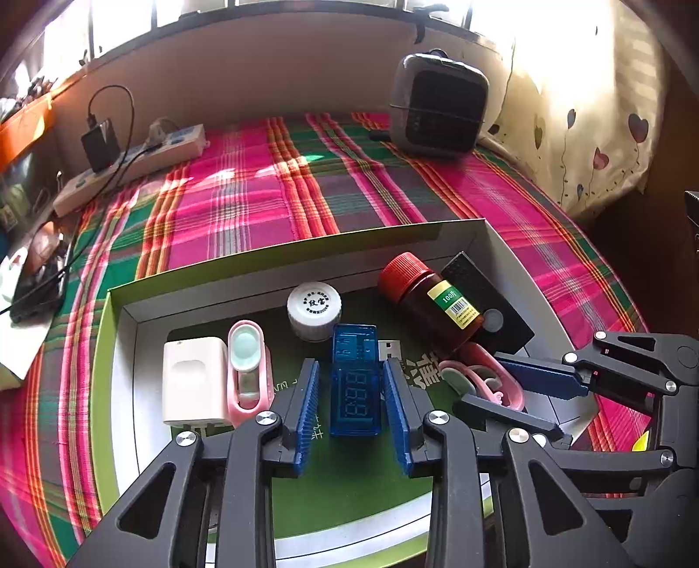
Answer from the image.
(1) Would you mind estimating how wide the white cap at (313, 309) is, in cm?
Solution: 2.6
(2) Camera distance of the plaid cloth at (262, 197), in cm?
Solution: 21.4
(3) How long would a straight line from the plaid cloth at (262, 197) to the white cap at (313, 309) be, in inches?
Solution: 5.4
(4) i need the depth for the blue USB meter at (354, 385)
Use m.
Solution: 0.114
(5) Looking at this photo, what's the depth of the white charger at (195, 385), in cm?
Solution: 10.0
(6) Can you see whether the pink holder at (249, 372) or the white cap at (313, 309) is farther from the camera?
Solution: white cap
